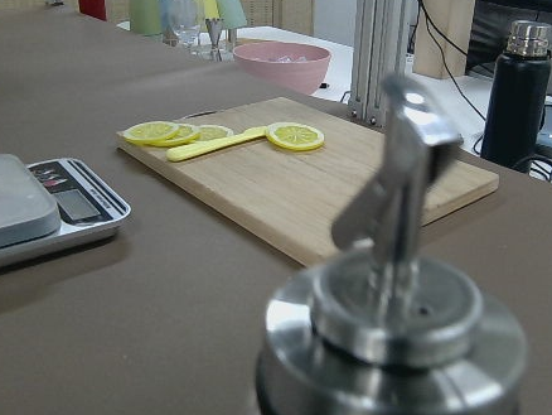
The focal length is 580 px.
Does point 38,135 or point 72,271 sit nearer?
point 72,271

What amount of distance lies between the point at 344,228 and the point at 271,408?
0.06 meters

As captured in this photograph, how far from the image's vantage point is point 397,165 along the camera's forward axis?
0.14m

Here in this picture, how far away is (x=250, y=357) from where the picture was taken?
0.35 m

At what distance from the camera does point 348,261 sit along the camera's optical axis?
0.17 metres

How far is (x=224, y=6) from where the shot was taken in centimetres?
143.4

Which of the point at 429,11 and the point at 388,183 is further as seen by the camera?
the point at 429,11

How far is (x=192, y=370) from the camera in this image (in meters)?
0.34

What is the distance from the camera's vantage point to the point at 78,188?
1.643ft

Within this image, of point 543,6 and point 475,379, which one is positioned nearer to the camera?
point 475,379

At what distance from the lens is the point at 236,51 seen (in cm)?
118.0

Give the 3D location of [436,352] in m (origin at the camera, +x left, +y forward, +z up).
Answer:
(-0.043, 0.156, -0.039)

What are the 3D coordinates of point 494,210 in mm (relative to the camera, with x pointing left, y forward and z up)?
(-198, 519, -2)

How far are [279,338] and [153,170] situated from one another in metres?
0.44

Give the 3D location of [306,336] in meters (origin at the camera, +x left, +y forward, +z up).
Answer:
(-0.009, 0.170, -0.037)

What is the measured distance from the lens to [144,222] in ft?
1.62

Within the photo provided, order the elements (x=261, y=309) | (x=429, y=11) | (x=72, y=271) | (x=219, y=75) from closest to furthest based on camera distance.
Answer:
(x=261, y=309), (x=72, y=271), (x=219, y=75), (x=429, y=11)

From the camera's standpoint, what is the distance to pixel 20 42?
1.14 metres

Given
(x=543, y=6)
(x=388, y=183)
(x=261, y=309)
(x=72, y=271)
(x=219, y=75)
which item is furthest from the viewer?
(x=543, y=6)

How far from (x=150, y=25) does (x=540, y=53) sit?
0.91 m

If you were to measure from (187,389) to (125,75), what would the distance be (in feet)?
2.34

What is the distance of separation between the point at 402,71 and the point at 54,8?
1199mm

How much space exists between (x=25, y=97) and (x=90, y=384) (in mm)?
596
